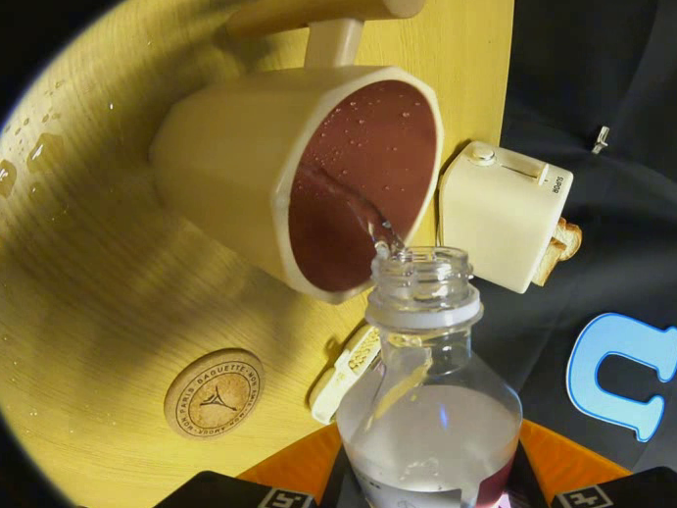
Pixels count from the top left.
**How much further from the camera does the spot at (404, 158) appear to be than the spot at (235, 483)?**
0.046 m

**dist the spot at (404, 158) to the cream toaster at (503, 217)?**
0.275 m

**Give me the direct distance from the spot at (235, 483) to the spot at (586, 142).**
1.085 m

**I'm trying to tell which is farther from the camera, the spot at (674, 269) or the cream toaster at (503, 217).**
the spot at (674, 269)

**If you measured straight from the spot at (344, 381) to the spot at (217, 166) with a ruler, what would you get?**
0.330 m

